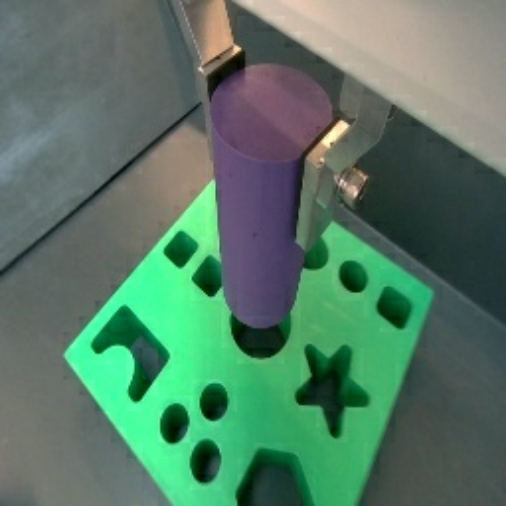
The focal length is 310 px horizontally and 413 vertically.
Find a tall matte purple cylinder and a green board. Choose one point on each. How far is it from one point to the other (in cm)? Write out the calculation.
Tall matte purple cylinder: at (263, 119), depth ≈ 12.0 cm
Green board: at (315, 423), depth ≈ 22.3 cm
Difference across the image ≈ 13.9 cm
Depth difference = 22.3 - 12.0 = 10.3 cm
Straight-line distance = √(difference across the image² + depth difference²) = √(13.9² + 10.3²) = 17.3 cm
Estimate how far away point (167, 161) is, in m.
0.428
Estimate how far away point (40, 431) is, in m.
0.269
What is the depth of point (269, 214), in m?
0.126
